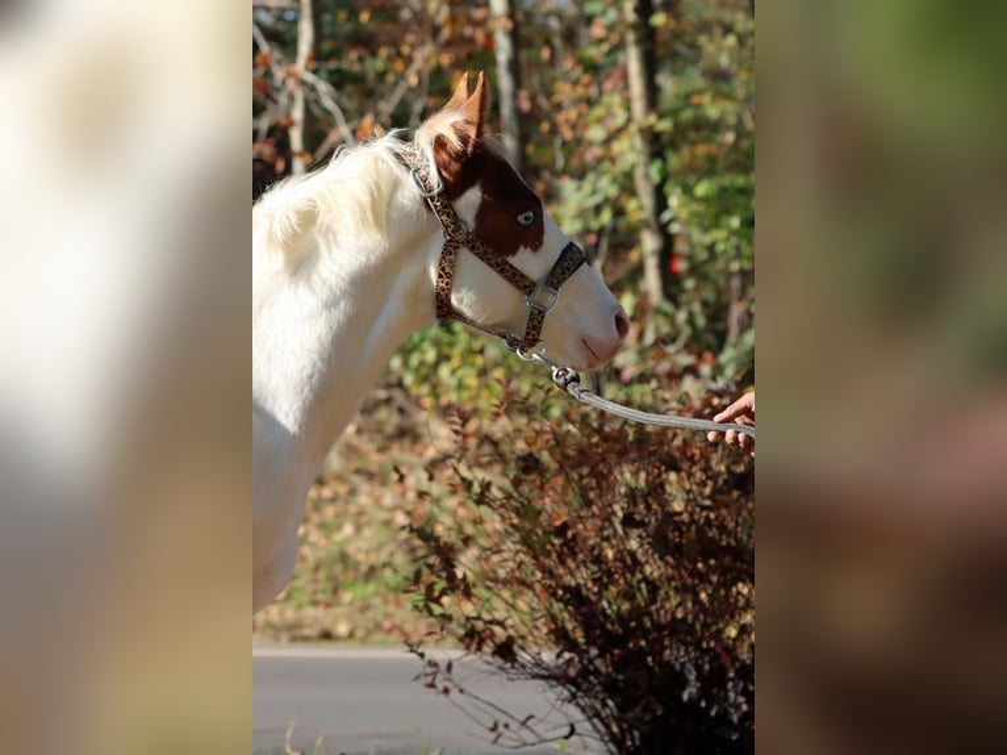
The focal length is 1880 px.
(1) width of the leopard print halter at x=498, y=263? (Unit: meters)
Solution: 0.24
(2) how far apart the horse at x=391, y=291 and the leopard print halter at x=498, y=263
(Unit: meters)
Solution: 0.20
